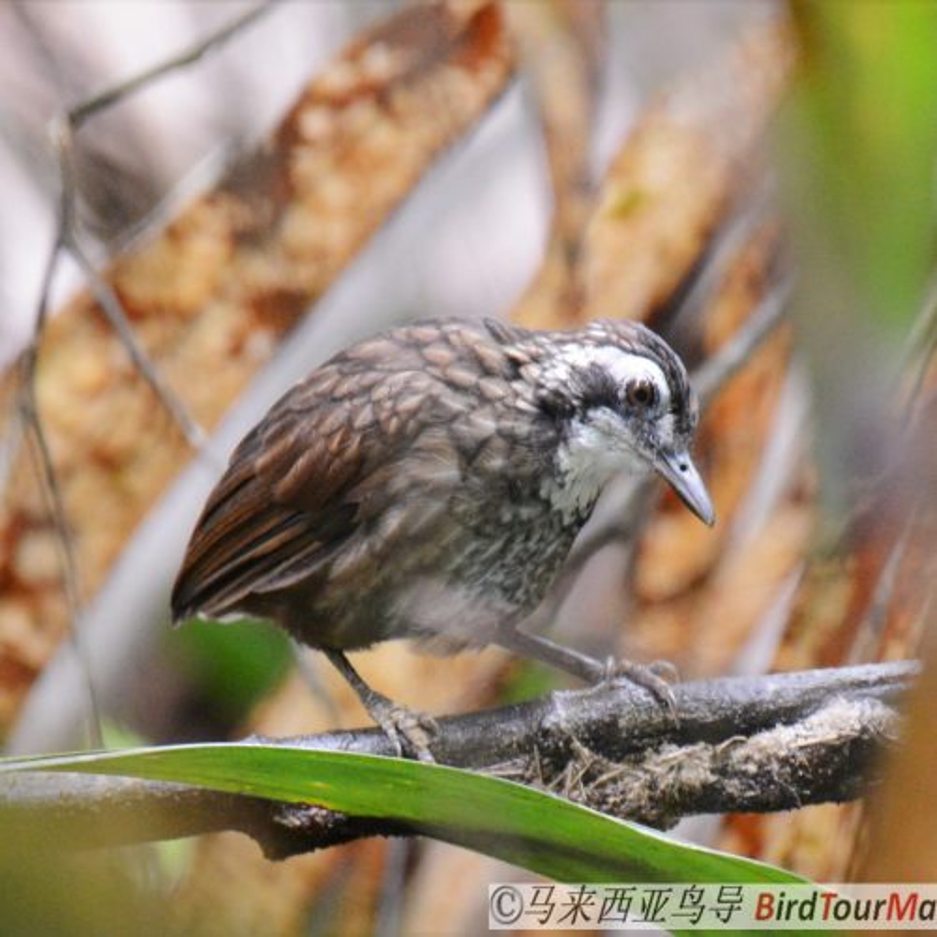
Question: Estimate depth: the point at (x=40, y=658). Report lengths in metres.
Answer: 0.617 m

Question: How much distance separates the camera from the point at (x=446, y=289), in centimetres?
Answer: 58.7 cm

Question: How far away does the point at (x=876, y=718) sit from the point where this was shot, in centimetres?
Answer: 52.2 cm

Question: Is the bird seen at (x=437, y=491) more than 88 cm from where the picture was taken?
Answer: nope

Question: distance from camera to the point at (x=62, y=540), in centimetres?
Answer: 62.0 cm

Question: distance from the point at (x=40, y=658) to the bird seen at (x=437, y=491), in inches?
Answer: 5.4 in

